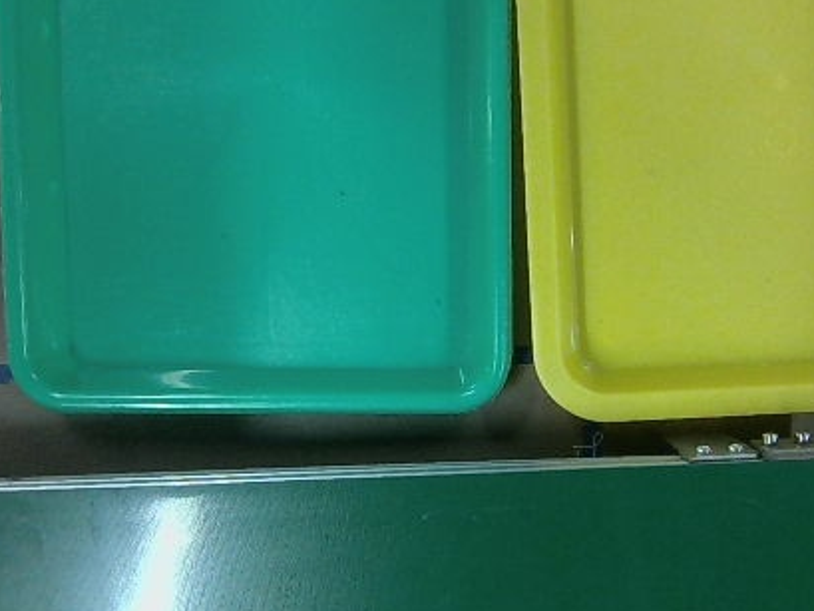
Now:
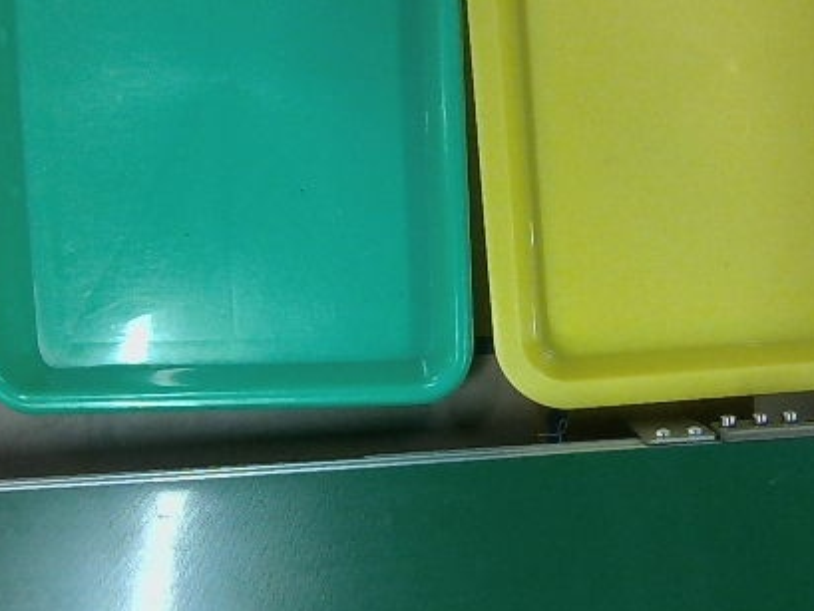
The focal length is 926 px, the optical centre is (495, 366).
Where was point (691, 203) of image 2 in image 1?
[734, 218]
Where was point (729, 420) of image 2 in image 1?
[771, 438]
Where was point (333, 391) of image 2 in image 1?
[368, 397]
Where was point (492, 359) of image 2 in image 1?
[530, 369]
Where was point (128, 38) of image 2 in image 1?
[171, 36]
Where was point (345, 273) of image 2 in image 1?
[382, 278]
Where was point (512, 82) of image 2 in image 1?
[558, 91]
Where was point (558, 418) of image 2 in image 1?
[593, 431]
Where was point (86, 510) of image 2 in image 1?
[119, 511]
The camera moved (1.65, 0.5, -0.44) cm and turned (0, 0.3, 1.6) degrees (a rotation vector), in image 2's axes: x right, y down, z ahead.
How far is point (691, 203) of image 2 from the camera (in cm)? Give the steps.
In image 1: (734, 218)
Lens distortion: small
With the camera's turn undone = (734, 218) rotated by (0, -0.3, -1.6) degrees = (725, 212)
Disparity in x = 725 - 691 = 34 px
Pixels from centre = 725 - 495 = 230 px
Depth = (focal length * move right - pixels from centre * move ahead) / disparity = (926 * 1.65 - 230 * (-0.44)) / 34 = (1527.9 - (-101.2)) / 34 = 1629.1 / 34 = 47.9 cm
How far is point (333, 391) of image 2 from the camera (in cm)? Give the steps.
In image 1: (368, 397)
Lens distortion: small
With the camera's turn undone = (368, 397) rotated by (0, -0.3, -1.6) degrees = (364, 401)
Disparity in x = 364 - 333 = 31 px
Pixels from centre = 364 - 495 = -131 px
Depth = (focal length * move right - pixels from centre * move ahead) / disparity = (926 * 1.65 - (-131) * (-0.44)) / 31 = (1527.9 - 57.64) / 31 = 1470.26 / 31 = 47.4 cm
